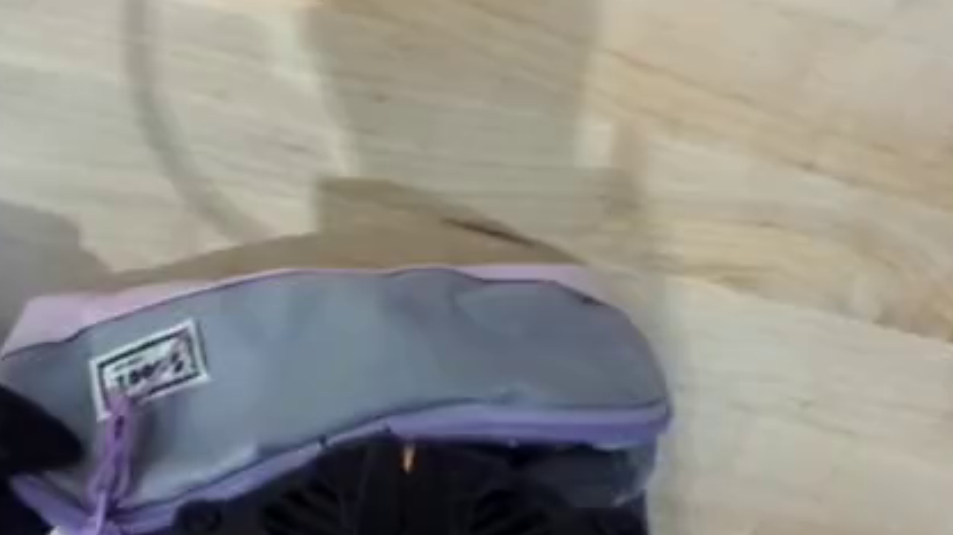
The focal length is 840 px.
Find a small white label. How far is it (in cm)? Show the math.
Position in the image: (152, 368)
Edges: (94, 388), (200, 350)
Size in pixels = √((200 − 94)² + (388 − 350)²) = 113 px
Physical size ≈ 3.6 cm
Depth = focal length × physical size ÷ size in pixels = 840 × 3.6 ÷ 113 = 26.8 cm
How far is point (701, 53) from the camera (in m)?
0.267
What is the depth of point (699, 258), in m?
0.299
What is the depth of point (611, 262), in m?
0.299
